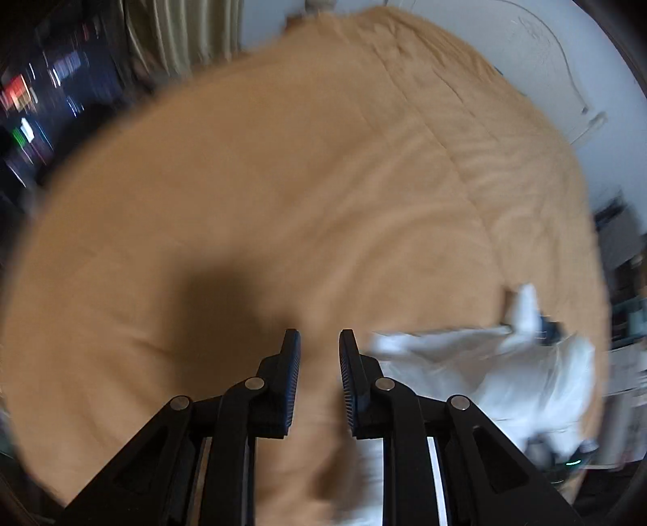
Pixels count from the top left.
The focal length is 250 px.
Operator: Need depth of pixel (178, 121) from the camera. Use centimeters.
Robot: 25.9 cm
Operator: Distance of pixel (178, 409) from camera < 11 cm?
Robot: yep
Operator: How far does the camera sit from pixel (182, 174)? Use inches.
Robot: 9.5 in
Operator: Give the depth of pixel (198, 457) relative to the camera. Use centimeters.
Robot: 5.6 cm
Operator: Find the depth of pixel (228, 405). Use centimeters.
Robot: 6.7 cm
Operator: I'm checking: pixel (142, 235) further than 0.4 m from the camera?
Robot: nope
